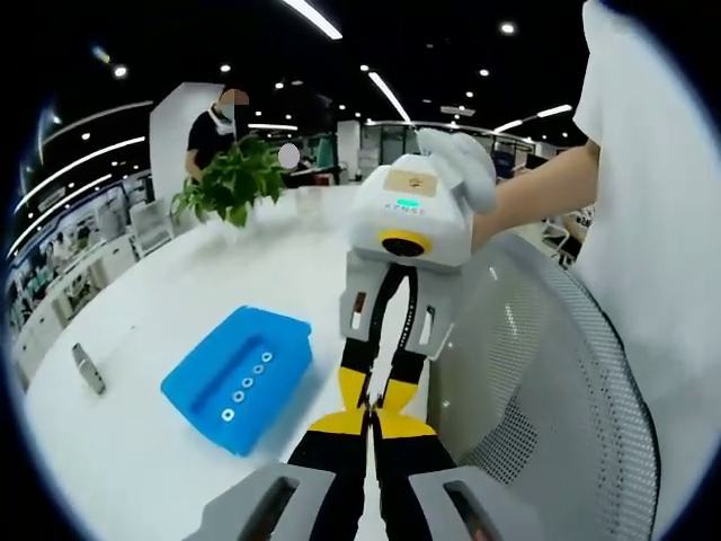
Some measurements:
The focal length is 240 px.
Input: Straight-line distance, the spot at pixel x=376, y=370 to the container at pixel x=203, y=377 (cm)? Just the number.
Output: 21.4
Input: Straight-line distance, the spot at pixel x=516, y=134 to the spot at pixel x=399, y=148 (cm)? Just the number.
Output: 261.2
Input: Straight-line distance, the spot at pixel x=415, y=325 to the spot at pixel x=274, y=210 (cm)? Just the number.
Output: 109.7
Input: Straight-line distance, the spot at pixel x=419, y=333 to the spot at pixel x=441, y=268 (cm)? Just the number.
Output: 4.5
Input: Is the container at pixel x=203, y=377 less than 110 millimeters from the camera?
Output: No.
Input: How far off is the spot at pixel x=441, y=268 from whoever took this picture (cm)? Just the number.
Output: 14.9
